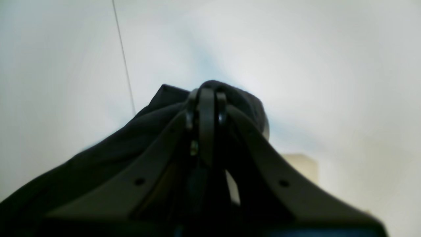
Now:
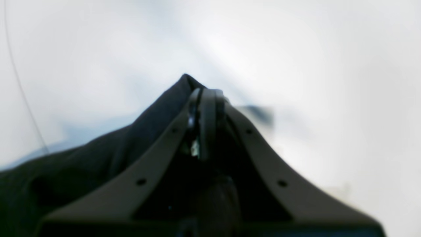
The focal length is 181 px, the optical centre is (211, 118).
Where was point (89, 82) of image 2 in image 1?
hidden
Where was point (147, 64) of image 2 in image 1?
hidden
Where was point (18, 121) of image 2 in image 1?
hidden
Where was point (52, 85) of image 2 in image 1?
hidden
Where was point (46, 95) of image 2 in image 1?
hidden
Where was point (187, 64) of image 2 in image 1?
hidden
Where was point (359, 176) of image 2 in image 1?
out of view
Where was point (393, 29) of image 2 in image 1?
out of view
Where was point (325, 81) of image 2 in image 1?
[378, 165]
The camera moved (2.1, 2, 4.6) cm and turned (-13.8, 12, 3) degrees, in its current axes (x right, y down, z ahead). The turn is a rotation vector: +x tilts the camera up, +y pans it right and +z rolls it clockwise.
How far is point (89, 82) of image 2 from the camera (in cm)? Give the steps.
Same point in image 1: hidden, so can't triangulate
Depth by eye ≈ 13.5 cm
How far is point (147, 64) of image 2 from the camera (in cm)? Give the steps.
Same point in image 1: hidden, so can't triangulate
Depth by eye ≈ 13.3 cm
